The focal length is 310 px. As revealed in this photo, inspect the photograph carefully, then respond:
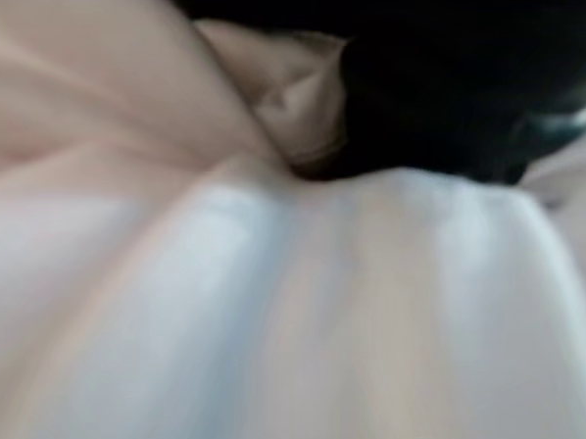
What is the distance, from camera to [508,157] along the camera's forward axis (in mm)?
80

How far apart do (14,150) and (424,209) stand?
94 mm

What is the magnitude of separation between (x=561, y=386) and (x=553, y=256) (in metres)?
0.02

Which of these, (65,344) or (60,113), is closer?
(65,344)

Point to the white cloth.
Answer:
(270, 326)

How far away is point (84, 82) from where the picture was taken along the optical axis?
0.252 ft

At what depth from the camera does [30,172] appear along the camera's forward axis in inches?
2.68

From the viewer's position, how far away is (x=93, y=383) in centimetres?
4.3

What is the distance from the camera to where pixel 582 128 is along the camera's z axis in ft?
0.21

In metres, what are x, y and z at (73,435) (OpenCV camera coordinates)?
(-0.033, 0.033, 0.044)

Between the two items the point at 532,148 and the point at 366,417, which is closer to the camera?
the point at 366,417

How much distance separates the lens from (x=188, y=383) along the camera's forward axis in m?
0.04

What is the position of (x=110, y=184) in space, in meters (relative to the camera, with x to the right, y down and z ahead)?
(-0.041, -0.008, 0.069)

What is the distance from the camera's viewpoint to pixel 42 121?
0.244 feet

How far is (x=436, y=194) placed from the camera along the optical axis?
0.07 meters

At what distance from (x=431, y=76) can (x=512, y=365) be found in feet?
0.18
